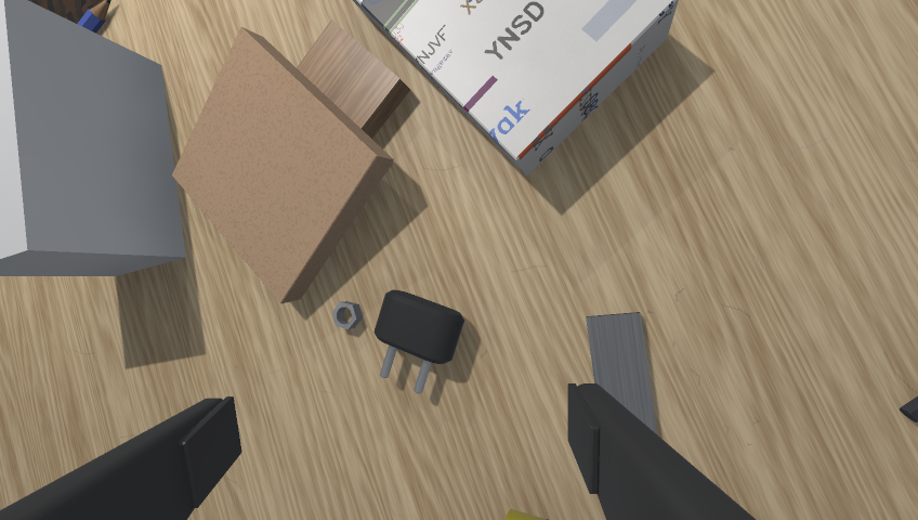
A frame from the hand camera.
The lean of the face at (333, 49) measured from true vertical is 90°.
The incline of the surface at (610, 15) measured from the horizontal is 0°.
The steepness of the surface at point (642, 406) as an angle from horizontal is 0°.
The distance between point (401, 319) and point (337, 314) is 4.5 cm.
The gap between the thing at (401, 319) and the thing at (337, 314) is 1.4 cm.
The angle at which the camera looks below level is 72°.
